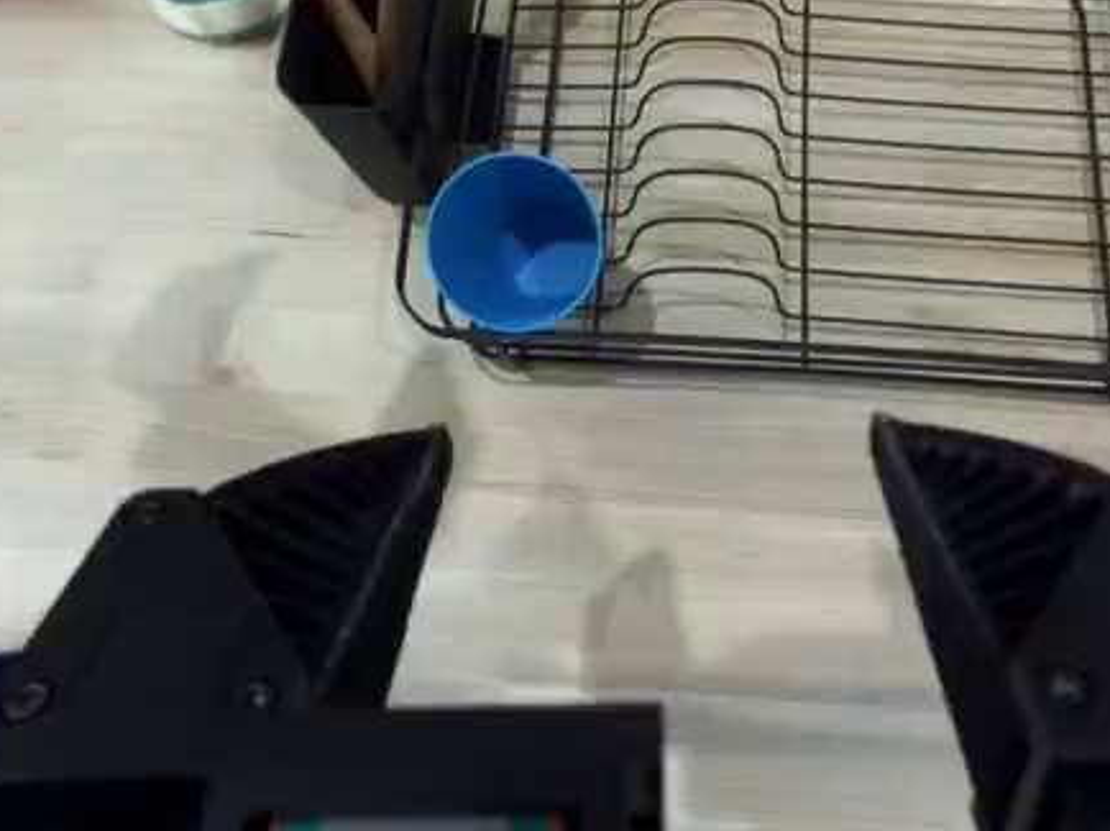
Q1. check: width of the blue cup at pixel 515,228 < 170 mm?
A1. yep

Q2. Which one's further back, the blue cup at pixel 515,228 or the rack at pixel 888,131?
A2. the rack

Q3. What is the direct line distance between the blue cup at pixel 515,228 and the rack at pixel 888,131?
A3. 0.225 m

